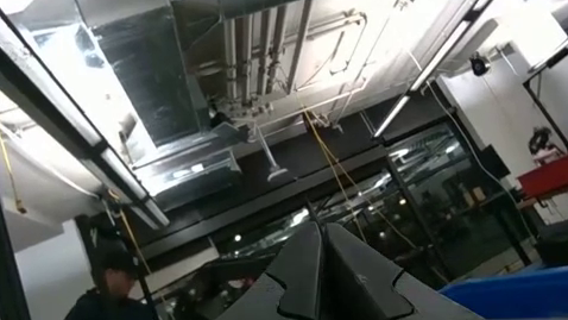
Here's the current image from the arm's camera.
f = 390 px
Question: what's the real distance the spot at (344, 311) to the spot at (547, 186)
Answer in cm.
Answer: 420.3 centimetres

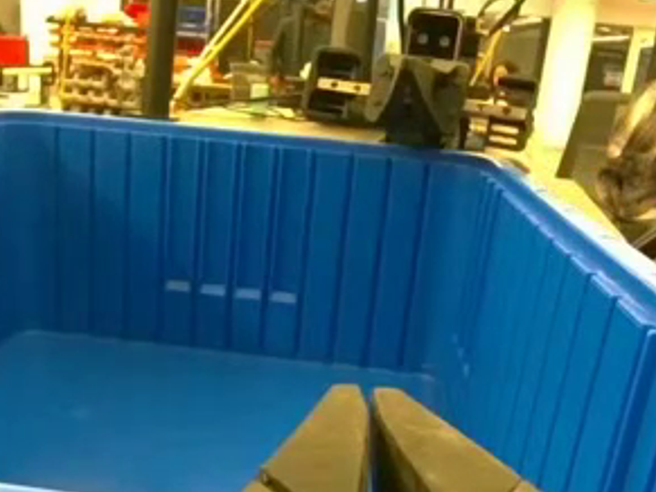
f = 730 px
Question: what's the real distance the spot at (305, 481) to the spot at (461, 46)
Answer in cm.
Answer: 53.1 centimetres

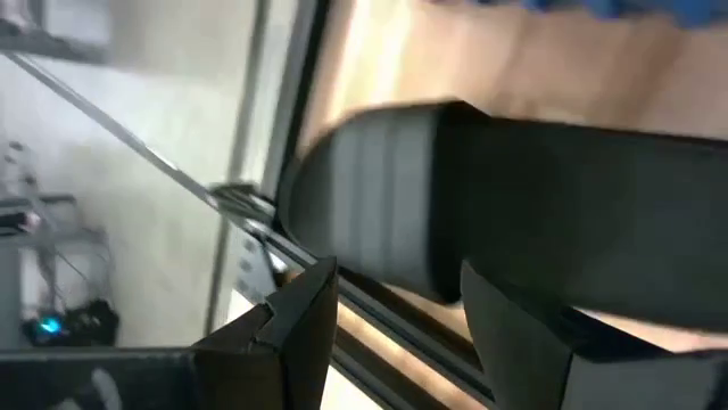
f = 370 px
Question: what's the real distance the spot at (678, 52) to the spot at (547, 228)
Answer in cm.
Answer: 9.7 centimetres

